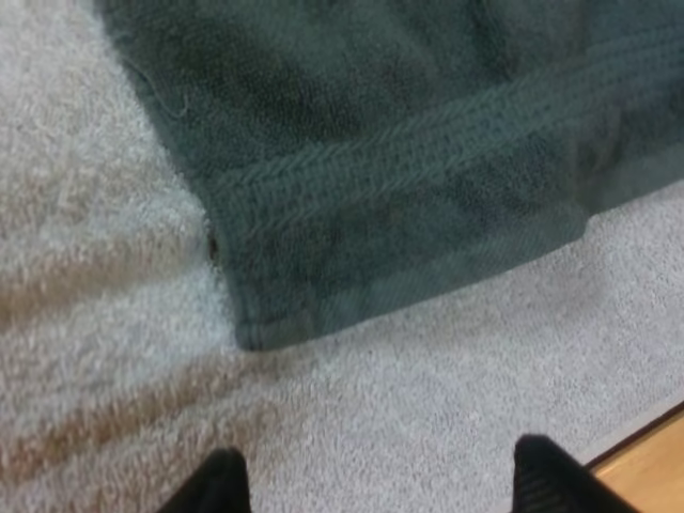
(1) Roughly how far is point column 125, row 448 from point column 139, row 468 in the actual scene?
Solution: about 0.6cm
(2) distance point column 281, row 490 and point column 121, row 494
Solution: about 4.2cm
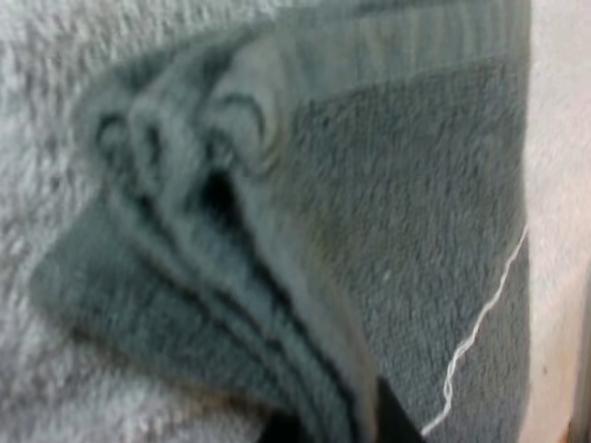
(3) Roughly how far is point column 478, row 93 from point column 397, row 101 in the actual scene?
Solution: about 3.1cm
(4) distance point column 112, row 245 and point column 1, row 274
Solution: about 1.6cm
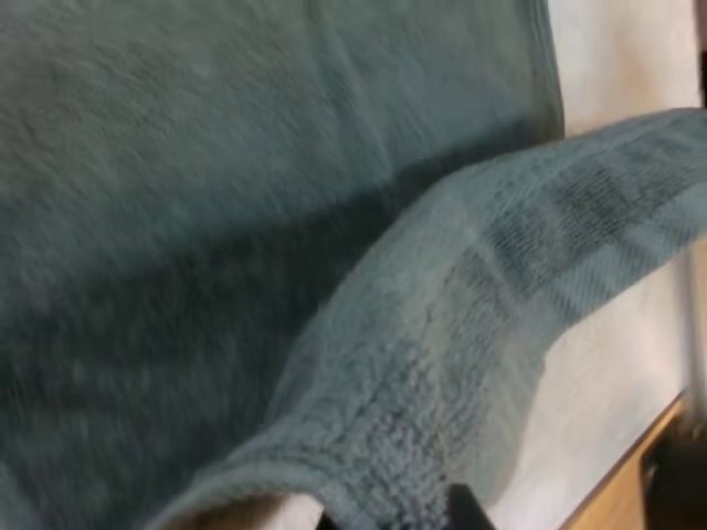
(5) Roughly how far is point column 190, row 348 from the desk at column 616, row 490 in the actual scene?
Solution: about 33.8cm
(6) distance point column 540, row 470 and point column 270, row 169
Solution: about 24.4cm
